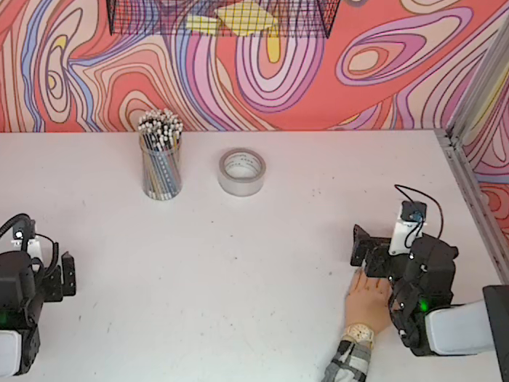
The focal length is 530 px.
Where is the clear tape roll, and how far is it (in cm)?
(240, 171), 115.1 cm
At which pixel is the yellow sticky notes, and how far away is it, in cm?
(241, 17), 93.2 cm
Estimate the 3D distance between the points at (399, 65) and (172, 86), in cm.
49.0
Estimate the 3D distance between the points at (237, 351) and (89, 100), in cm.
63.5
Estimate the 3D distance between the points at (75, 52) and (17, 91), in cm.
17.7
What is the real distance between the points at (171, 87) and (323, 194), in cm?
40.3
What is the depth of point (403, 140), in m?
1.267
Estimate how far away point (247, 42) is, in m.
1.104
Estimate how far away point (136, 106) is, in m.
1.210
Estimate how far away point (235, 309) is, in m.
0.959
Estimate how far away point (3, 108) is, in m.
1.208
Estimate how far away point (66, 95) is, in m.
1.186
